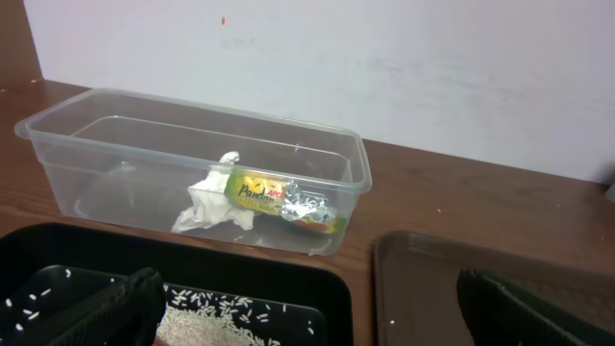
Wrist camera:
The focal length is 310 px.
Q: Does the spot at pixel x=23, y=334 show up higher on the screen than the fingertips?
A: no
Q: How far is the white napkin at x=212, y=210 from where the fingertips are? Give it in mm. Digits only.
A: 229
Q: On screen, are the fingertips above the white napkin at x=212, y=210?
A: no
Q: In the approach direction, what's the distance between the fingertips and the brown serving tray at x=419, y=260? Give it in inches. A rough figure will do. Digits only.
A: 8
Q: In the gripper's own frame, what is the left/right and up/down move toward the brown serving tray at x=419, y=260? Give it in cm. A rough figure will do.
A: 12 right / 17 down
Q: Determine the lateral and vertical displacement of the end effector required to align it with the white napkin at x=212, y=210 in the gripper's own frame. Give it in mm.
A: 94 left / 94 down
